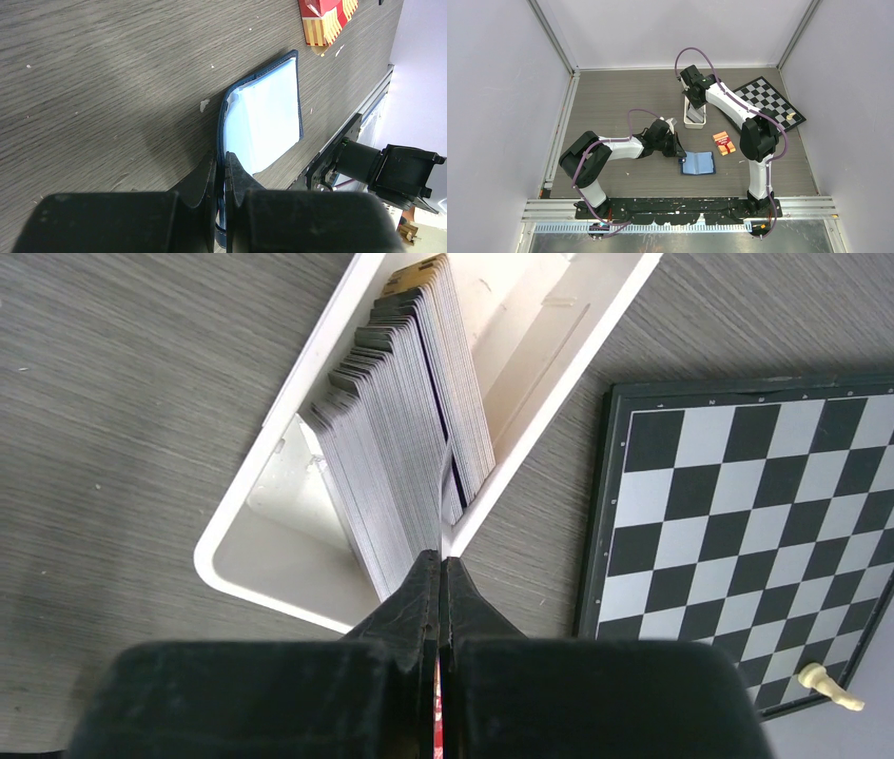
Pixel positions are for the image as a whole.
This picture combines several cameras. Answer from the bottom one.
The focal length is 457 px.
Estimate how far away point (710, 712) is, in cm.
3.1
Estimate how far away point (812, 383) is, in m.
0.28
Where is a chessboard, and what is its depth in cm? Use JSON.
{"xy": [737, 516], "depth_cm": 30.5}
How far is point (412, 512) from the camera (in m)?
0.20
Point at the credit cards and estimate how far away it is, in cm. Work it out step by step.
Position in the image: (405, 432)
Edges: (323, 447), (483, 410)
Apparent size = sqrt((483 - 323)^2 + (447 - 410)^2) = 164 px
True size: about 6.6 cm
Depth = focal length * true size / apparent size = 457 * 6.6 / 164 = 18.4 cm
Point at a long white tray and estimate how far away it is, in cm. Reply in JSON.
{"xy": [253, 569], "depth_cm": 19.6}
